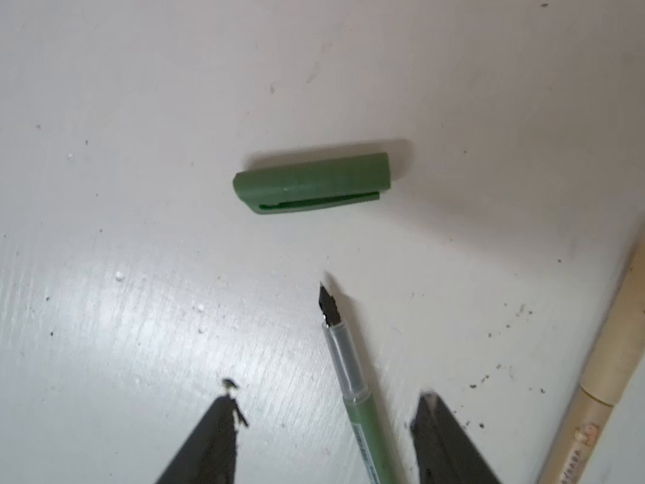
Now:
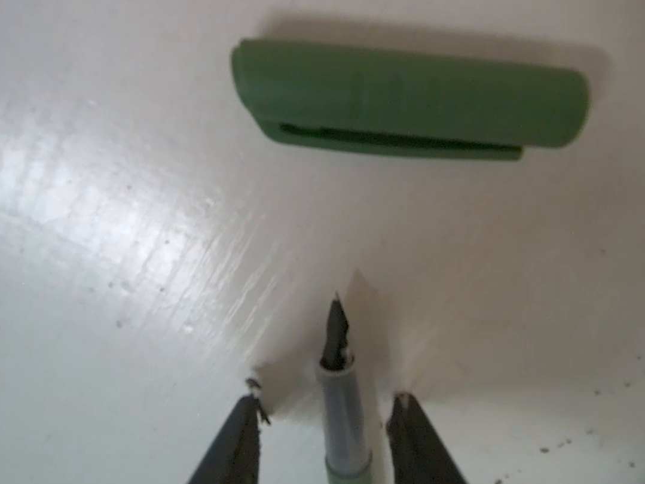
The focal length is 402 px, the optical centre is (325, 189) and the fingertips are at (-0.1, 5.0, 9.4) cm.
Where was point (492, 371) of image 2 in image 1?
[418, 329]
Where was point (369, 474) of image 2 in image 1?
[371, 399]
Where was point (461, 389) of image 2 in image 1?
[404, 345]
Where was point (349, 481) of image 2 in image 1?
[358, 403]
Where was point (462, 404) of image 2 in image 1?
[408, 356]
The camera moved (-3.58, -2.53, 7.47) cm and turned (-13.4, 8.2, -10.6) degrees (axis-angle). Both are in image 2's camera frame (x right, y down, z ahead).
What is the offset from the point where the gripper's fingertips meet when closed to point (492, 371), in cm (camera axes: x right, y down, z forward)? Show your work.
Match in image 1: (418, 329)
Lens distortion: small
Corrected for the turn = (418, 329) rotated by (13.4, -8.2, 10.6) degrees = (339, 237)
Parallax in x = 339 − 492 = -153 px
Pixels from centre = 339 − 325 = 14 px
Depth = (focal length × move right − pixels from centre × move ahead) ÷ parallax = (402 × (-3.58) − 14 × 7.47) ÷ (-153) = (-1439.16 − 104.58) ÷ (-153) = -1543.74 ÷ (-153) = 10.1 cm
Right of the camera ≈ 4.2 cm
Down from the camera ≈ 4.3 cm
Offset = (right, down, depth) − fingertips = (4.2, 4.3, 10.1) − (-0.1, 5.0, 9.4) = (4.3, -0.7, 0.7) cm
Between the fingers? maybe
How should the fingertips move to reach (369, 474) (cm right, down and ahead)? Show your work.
Match in image 1: (371, 399)
Lens distortion: small
Corrected for the turn = (371, 399) rotated by (13.4, -8.2, 10.6) degrees = (284, 290)
Parallax in y = 290 − 474 = -184 px
Pixels from centre = 290 − 189 = 101 px
Depth = (focal length × move down − pixels from centre × move ahead) ÷ parallax = (402 × (-2.53) − 101 × 7.47) ÷ (-184) = (-1017.06 − 754.47) ÷ (-184) = -1771.53 ÷ (-184) = 9.6 cm
Right of the camera ≈ 1.0 cm
Down from the camera ≈ 6.4 cm
Offset = (right, down, depth) − fingertips = (1.0, 6.4, 9.6) − (-0.1, 5.0, 9.4) = (1.1, 1.4, 0.2) cm
Between the fingers? maybe
